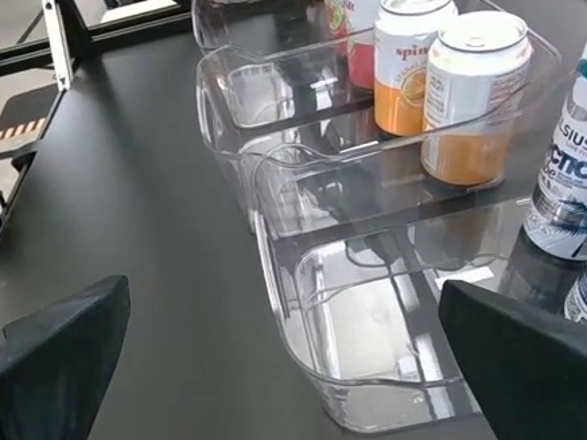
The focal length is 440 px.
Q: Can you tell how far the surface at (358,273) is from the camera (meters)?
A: 0.342 m.
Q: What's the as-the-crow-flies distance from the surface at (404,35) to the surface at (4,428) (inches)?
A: 14.5 in.
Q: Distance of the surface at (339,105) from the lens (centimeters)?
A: 48.9 cm.
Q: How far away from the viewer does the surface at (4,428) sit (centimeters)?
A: 5.7 cm.
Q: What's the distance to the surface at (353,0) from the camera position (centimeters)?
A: 42.7 cm.
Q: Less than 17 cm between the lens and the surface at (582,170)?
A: No.
